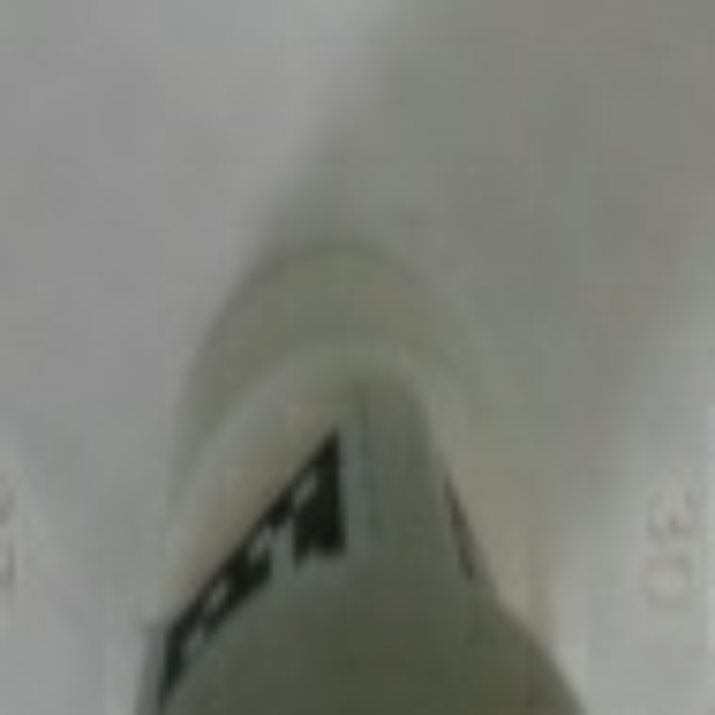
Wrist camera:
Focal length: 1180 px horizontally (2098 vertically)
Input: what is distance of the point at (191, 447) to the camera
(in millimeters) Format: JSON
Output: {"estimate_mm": 138}
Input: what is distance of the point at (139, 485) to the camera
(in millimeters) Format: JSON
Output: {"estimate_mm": 144}
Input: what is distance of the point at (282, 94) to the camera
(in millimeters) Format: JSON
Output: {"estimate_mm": 139}
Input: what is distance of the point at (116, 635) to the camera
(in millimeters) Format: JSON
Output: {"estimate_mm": 146}
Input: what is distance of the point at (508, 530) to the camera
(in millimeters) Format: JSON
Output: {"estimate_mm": 150}
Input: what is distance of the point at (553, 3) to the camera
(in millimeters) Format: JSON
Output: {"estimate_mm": 141}
